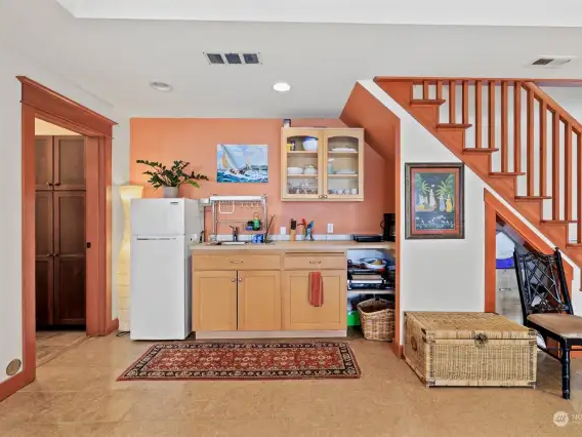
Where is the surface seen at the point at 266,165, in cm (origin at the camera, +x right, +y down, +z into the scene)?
(-28, -62, 426)

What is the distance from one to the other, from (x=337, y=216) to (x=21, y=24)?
318 centimetres

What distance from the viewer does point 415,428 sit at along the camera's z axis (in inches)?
83.4

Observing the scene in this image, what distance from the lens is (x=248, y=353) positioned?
10.7ft

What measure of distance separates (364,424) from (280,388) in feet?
2.27

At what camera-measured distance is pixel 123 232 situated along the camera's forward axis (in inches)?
160

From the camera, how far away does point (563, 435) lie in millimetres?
2026

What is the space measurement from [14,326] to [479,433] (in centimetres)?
313

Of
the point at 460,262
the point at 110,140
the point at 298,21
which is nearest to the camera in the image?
the point at 298,21

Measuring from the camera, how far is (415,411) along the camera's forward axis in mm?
2294

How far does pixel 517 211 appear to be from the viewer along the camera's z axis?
10.0ft

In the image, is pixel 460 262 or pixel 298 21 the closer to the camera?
pixel 298 21

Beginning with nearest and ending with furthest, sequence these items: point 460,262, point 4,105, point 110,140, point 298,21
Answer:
point 298,21 < point 4,105 < point 460,262 < point 110,140

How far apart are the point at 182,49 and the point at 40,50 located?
102 centimetres

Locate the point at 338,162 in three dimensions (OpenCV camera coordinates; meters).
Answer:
(0.53, -0.62, 4.03)

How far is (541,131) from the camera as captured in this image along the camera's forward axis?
307 centimetres

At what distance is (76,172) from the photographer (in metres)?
3.99

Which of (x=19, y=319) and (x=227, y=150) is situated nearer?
(x=19, y=319)

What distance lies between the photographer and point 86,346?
355cm

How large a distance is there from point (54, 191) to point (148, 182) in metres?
0.93

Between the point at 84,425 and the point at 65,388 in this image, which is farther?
the point at 65,388

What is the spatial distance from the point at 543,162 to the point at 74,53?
3.78 meters

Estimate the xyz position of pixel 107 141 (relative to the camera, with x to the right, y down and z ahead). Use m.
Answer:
(-1.92, -0.81, 3.87)
